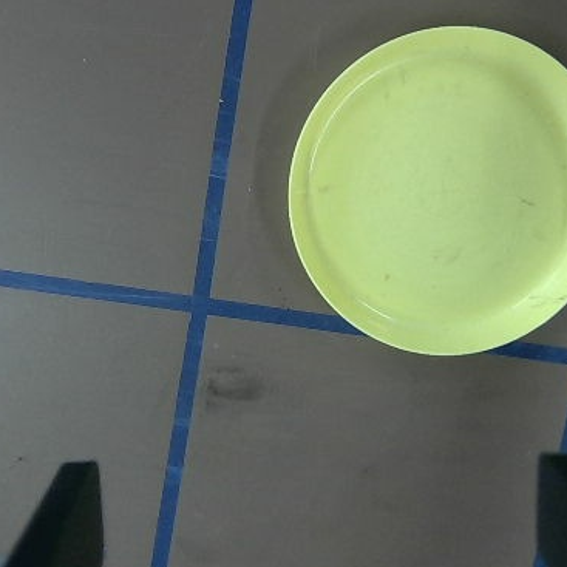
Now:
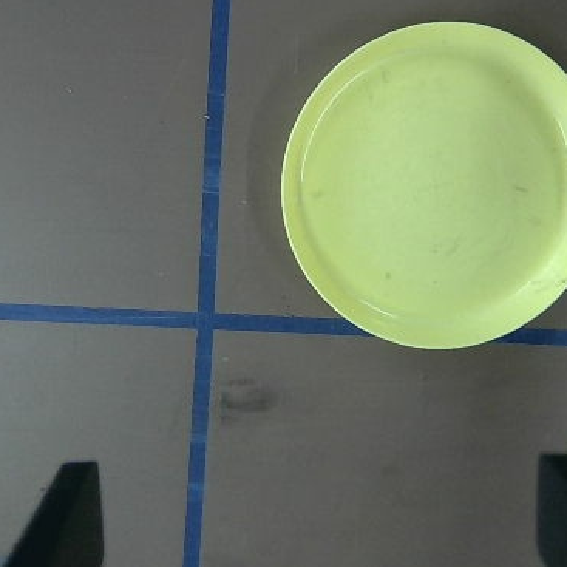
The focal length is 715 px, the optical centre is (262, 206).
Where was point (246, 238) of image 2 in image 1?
[248, 226]
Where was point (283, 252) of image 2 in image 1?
[284, 244]
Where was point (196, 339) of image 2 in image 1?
[189, 323]
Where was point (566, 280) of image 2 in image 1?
[564, 297]
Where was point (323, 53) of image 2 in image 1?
[344, 47]
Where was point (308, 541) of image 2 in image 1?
[281, 534]
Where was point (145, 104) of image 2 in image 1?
[160, 81]
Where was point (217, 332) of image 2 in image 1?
[210, 318]
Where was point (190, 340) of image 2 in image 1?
[183, 324]
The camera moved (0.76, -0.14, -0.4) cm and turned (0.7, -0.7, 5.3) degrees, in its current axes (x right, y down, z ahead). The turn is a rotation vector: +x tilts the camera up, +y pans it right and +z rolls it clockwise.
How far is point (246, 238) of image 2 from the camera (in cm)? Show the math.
Same point in image 1: (248, 226)
Lens distortion: small
Corrected for the turn = (248, 226) rotated by (-0.7, 0.7, -5.3) degrees = (259, 236)
Parallax in x = 259 − 246 = 13 px
Pixels from centre = 259 − 262 = -3 px
Depth = (focal length × move right − pixels from centre × move ahead) ÷ parallax = (715 × 0.76 − (-3) × (-0.4)) ÷ 13 = (543.4 − 1.2) ÷ 13 = 542.2 ÷ 13 = 41.7 cm
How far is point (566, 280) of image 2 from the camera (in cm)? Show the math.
Same point in image 1: (564, 297)
Lens distortion: small
Corrected for the turn = (564, 297) rotated by (-0.7, 0.7, -5.3) degrees = (582, 277)
Parallax in x = 582 − 566 = 16 px
Pixels from centre = 582 − 262 = 320 px
Depth = (focal length × move right − pixels from centre × move ahead) ÷ parallax = (715 × 0.76 − 320 × (-0.4)) ÷ 16 = (543.4 − (-128)) ÷ 16 = 671.4 ÷ 16 = 42.0 cm
